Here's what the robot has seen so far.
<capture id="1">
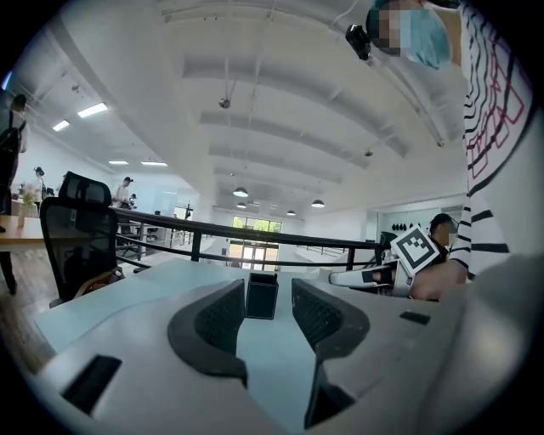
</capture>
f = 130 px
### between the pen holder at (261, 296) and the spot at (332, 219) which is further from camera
The spot at (332, 219), by depth.

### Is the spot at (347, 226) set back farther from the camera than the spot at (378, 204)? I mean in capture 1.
Yes

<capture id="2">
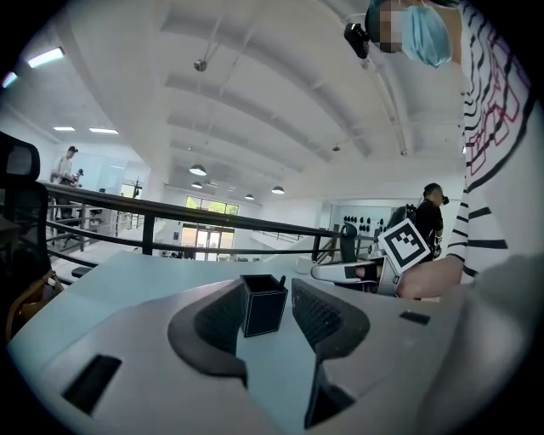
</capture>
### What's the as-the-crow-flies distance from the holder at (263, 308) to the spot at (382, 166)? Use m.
They're about 5.5 m apart.

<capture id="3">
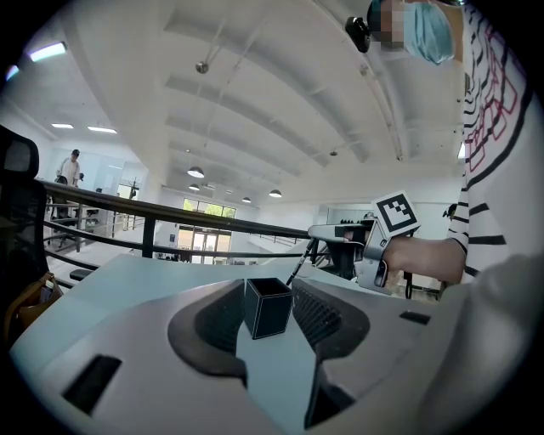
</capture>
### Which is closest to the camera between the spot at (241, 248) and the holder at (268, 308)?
Pretty sure it's the holder at (268, 308).

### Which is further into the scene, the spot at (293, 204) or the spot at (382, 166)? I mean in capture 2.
It would be the spot at (293, 204).

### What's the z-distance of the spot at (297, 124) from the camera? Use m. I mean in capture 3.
The spot at (297, 124) sits about 3.2 m away.

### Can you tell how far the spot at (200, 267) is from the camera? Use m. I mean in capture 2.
The camera is 0.6 m from the spot at (200, 267).

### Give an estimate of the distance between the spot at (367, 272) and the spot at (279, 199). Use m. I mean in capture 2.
Just about 7.2 m.

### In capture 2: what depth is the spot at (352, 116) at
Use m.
I'd estimate 2.4 m.

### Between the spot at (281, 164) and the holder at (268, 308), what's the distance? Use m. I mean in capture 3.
Just about 5.9 m.

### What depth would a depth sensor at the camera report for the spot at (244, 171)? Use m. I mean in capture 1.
5.8 m from the camera.

